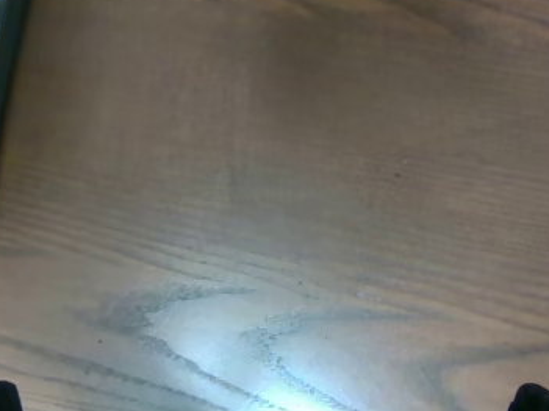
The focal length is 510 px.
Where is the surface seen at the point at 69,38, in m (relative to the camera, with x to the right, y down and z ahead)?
(-0.136, -0.111, 0.339)

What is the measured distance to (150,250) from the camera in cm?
33.8

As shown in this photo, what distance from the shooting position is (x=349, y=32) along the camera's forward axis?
333mm

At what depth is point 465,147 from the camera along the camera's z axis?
331 mm

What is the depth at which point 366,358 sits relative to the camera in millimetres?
334

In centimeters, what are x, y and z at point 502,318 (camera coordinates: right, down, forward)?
(14.9, 7.4, 33.1)

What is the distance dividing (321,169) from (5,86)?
0.700ft

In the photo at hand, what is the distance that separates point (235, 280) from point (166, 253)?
0.162 ft

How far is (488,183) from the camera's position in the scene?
33.1cm

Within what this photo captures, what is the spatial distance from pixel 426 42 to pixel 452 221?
115 mm

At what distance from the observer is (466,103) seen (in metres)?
0.33

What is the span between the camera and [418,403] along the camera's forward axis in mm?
333

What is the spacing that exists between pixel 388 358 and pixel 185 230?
16.0 centimetres

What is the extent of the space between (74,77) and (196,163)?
0.328ft

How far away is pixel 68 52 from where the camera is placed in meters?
0.34

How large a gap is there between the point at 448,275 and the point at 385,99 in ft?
0.40

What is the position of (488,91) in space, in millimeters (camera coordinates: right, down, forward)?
(136, -72, 331)

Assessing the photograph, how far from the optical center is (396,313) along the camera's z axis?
13.12 inches
